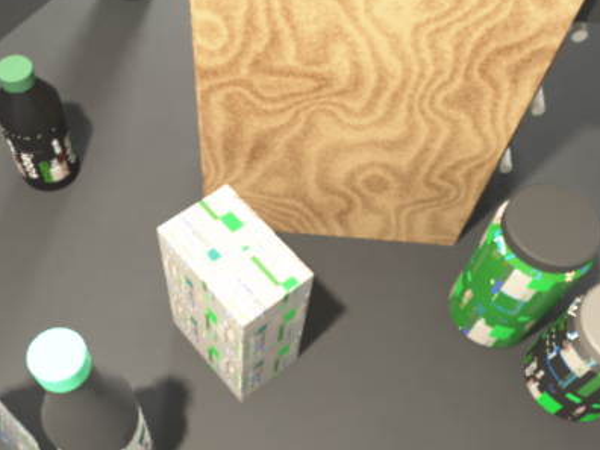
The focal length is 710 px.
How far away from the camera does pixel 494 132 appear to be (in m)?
0.557

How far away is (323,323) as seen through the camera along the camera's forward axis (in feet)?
2.110

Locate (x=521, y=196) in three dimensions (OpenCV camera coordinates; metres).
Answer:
(0.169, -0.021, 0.545)

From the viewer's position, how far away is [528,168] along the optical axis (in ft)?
2.489

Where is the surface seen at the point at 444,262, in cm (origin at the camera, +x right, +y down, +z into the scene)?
(14.0, 3.7, 68.8)

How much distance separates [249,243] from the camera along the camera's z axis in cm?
49.6

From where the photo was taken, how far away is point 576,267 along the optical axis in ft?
1.714

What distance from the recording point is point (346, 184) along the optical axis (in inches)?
24.49

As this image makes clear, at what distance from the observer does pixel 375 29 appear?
476 mm

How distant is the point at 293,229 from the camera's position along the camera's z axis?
68.8 cm

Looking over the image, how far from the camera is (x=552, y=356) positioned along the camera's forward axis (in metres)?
0.573

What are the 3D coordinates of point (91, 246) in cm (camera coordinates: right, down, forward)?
(-19.9, 2.0, 66.7)
